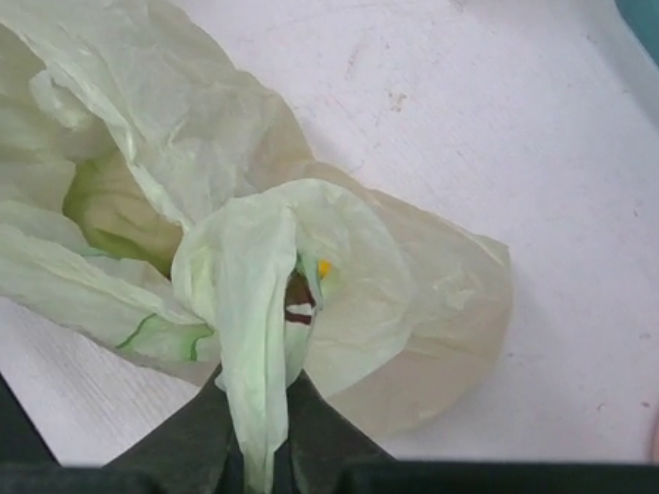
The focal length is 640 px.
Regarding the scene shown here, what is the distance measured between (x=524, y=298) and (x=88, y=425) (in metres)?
0.31

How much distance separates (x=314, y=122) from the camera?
48.1cm

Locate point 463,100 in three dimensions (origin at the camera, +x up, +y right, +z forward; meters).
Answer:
(0.108, 0.097, 0.487)

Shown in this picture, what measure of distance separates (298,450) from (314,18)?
46.8 centimetres

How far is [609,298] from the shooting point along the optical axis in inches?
17.76

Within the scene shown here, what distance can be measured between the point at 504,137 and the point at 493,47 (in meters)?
0.07

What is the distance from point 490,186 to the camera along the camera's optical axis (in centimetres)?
47.0

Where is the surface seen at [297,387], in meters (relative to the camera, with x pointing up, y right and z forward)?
(-0.025, -0.006, 0.111)

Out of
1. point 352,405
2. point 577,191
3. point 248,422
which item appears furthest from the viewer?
point 577,191

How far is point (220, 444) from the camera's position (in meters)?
0.08

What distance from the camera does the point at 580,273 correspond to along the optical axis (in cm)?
45.5

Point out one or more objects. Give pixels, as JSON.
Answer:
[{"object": "cabbage", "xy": [116, 210]}, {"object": "plastic bag", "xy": [22, 106]}]

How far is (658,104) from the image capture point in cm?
48.8

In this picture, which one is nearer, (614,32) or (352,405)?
(352,405)

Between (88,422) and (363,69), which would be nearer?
(88,422)

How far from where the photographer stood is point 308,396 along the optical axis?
0.11 metres

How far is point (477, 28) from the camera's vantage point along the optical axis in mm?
502

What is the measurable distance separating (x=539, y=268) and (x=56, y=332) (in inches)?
13.52
